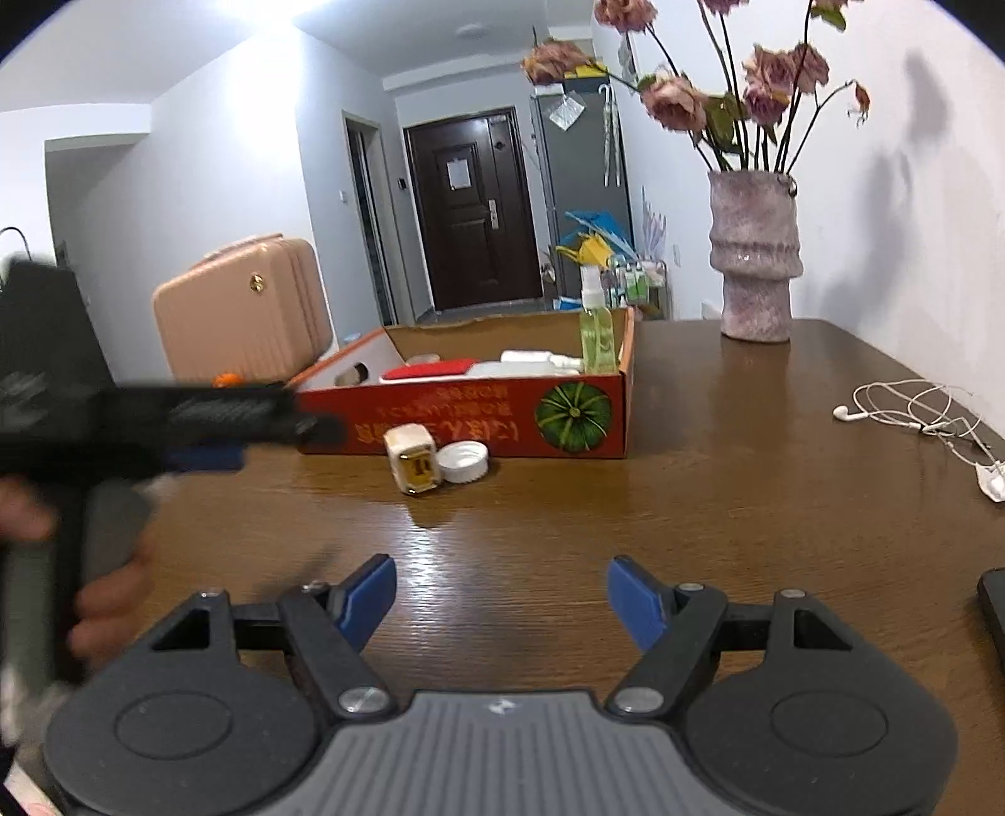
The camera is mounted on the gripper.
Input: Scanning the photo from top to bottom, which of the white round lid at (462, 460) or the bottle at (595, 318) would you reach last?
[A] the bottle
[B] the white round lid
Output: [B]
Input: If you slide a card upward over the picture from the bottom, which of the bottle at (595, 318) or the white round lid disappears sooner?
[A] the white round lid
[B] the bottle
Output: [A]
